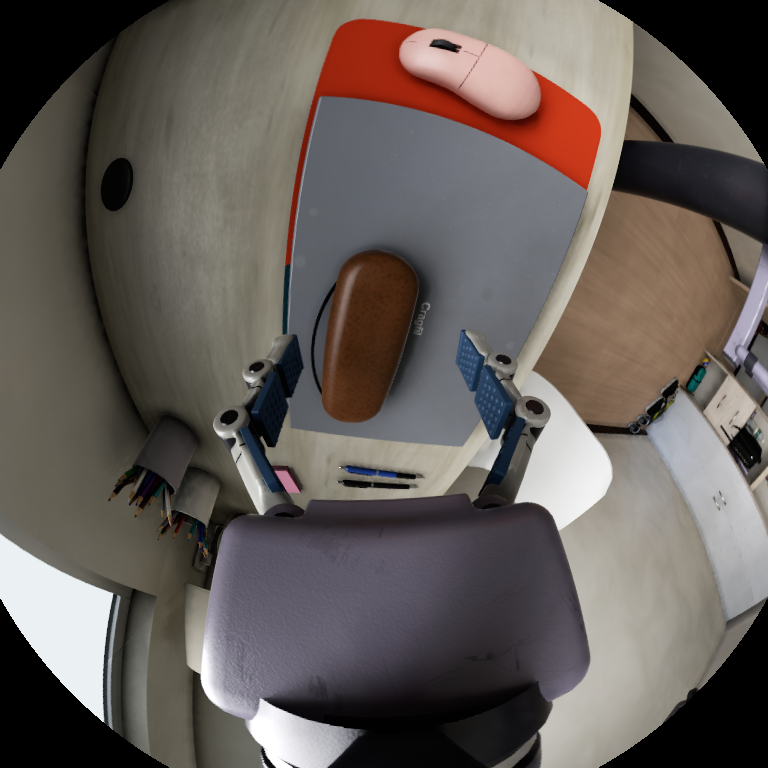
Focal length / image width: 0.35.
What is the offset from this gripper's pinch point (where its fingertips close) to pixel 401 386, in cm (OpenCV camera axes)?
(2.0, 1.8, 12.6)

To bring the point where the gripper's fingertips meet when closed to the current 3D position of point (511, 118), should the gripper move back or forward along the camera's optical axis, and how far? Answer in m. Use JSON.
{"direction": "back", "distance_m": 0.031}

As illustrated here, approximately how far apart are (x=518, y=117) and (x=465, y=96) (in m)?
0.042

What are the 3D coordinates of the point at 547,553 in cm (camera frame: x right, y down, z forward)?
(3.2, 3.4, 3.8)

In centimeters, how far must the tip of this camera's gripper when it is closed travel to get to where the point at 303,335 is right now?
11.2

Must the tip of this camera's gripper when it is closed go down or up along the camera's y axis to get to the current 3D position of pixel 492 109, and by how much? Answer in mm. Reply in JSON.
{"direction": "up", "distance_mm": 180}

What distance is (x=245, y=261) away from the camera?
19.6cm

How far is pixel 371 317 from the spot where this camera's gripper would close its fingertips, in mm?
45

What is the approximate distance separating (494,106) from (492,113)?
1.0 cm

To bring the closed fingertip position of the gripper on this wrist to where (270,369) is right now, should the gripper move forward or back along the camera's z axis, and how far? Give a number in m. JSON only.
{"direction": "back", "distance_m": 0.027}

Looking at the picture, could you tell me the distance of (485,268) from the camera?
0.189 metres

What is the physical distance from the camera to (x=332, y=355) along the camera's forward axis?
0.194 meters

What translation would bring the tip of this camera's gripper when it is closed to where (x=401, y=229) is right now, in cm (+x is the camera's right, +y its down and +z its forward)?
(1.5, -9.7, 3.0)

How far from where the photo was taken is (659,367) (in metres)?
1.247

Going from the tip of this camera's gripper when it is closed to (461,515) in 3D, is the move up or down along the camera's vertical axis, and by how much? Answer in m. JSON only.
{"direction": "down", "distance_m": 0.043}

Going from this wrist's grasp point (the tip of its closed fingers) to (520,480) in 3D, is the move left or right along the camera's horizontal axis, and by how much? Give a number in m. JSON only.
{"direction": "right", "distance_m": 0.047}

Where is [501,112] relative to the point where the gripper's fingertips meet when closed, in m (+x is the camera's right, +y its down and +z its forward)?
(0.086, -0.179, -0.036)

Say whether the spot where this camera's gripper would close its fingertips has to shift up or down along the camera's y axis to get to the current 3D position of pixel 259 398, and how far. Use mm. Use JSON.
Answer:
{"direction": "down", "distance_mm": 21}

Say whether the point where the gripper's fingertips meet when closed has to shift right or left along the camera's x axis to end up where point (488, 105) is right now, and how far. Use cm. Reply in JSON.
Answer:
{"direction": "right", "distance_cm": 7.6}
